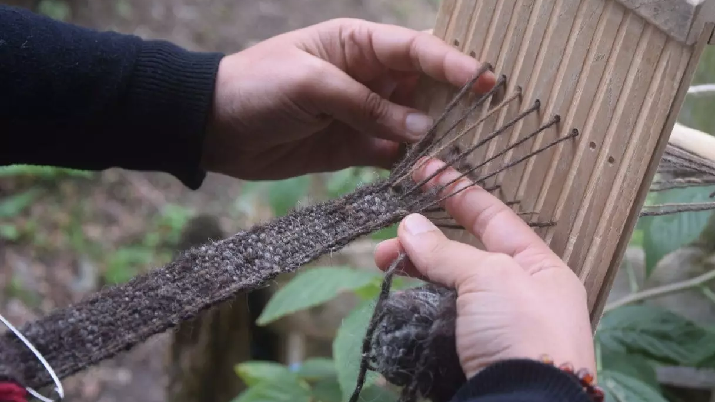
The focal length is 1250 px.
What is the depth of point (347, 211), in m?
0.86
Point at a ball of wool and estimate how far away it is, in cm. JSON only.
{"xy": [418, 342], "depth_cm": 77.5}
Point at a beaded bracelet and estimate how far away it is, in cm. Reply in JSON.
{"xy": [588, 389], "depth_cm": 74.0}
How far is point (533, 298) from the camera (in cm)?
75.9
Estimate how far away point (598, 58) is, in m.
0.83
